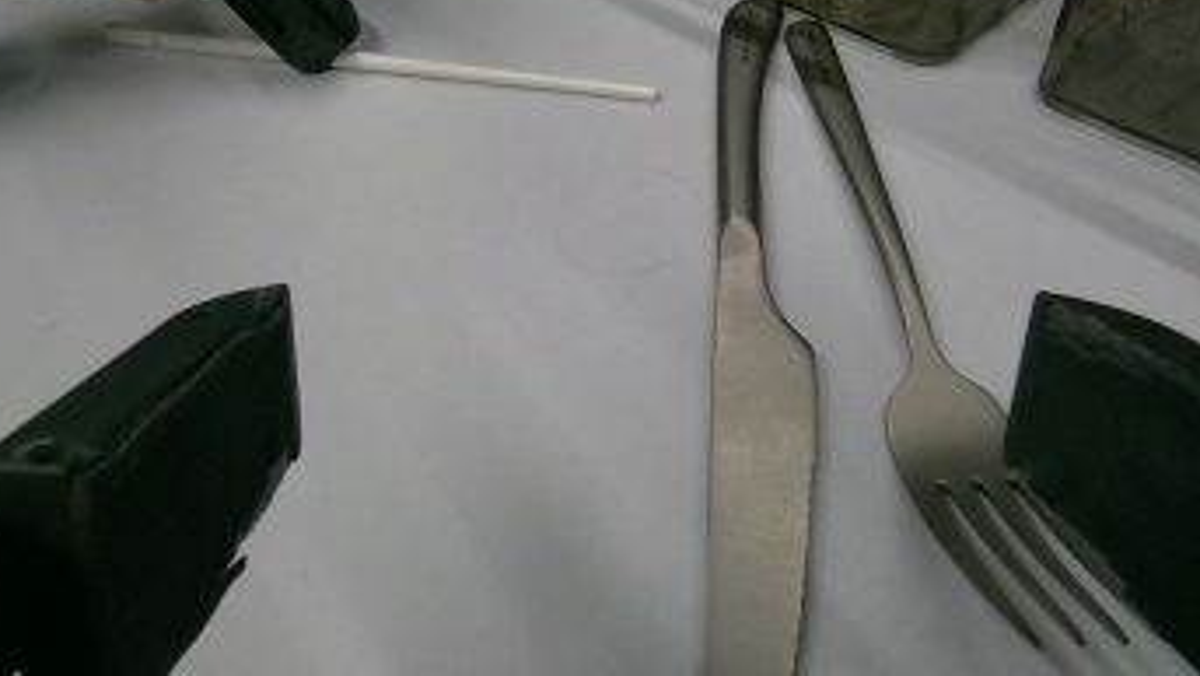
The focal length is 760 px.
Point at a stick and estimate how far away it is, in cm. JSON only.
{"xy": [194, 43], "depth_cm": 30.7}
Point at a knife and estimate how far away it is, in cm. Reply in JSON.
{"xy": [760, 457], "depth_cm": 14.8}
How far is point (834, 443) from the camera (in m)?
0.15
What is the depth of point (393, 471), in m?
0.16
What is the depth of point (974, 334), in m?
0.16
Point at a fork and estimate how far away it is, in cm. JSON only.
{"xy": [946, 418], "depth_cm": 14.6}
